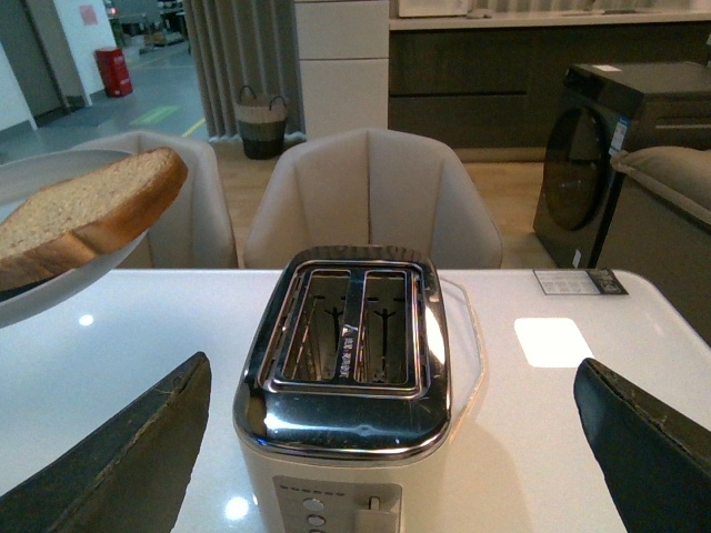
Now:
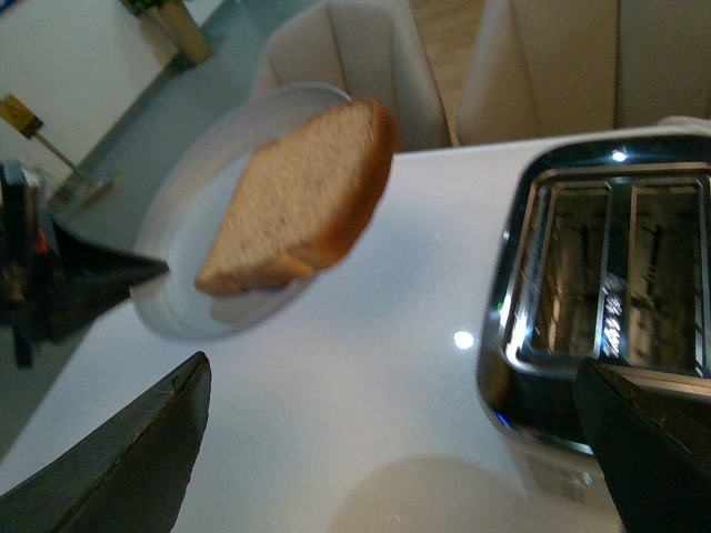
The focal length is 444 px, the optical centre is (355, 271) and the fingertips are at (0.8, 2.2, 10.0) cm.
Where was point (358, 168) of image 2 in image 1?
[153, 178]
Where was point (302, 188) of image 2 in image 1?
[95, 198]
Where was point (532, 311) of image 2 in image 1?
[287, 352]
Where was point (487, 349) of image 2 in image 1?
[246, 379]
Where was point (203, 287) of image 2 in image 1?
out of view
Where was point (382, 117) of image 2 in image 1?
[178, 158]
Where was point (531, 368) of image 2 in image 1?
[281, 392]
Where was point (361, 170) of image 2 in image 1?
[155, 179]
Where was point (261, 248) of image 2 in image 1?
[39, 239]
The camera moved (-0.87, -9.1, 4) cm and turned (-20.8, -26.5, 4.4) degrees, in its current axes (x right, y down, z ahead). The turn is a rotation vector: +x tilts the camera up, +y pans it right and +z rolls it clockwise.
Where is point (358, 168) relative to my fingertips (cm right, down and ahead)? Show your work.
Same point in image 1: (153, 178)
Lens distortion: small
With the camera's turn undone = (153, 178) rotated by (20.8, 26.5, -4.4) degrees = (348, 15)
Parallax in y = 15 - 168 = -153 px
Pixels from centre = 15 - 271 = -256 px
Depth = (focal length * move down - pixels from centre * move ahead) / parallax = (444 * (-9.1) - (-256) * 4) / (-153) = (-4040.4 - (-1024)) / (-153) = -3016.4 / (-153) = 19.7 cm
Right of the camera = (x - centre x) * depth / focal length = (358 - 355) * 19.7 / 444 = 0.1 cm
Down from the camera = (y - centre y) * depth / focal length = (168 - 271) * 19.7 / 444 = -4.6 cm
Offset = (right, down, depth) - fingertips = (0.1, -4.6, 19.7) - (0.8, 2.2, 10.0) = (-0.7, -6.8, 9.7) cm
Would the fingertips close on that exact spot? no
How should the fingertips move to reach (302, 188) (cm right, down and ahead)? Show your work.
Same point in image 1: (95, 198)
Lens distortion: small
With the camera's turn undone = (95, 198) rotated by (20.8, 26.5, -4.4) degrees = (301, 50)
Parallax in y = 50 - 188 = -138 px
Pixels from centre = 50 - 271 = -221 px
Depth = (focal length * move down - pixels from centre * move ahead) / parallax = (444 * (-9.1) - (-221) * 4) / (-138) = (-4040.4 - (-884)) / (-138) = -3156.4 / (-138) = 22.9 cm
Right of the camera = (x - centre x) * depth / focal length = (302 - 355) * 22.9 / 444 = -2.7 cm
Down from the camera = (y - centre y) * depth / focal length = (188 - 271) * 22.9 / 444 = -4.3 cm
Offset = (right, down, depth) - fingertips = (-2.7, -4.3, 22.9) - (0.8, 2.2, 10.0) = (-3.5, -6.5, 12.9) cm
Would the fingertips close on that exact spot? no
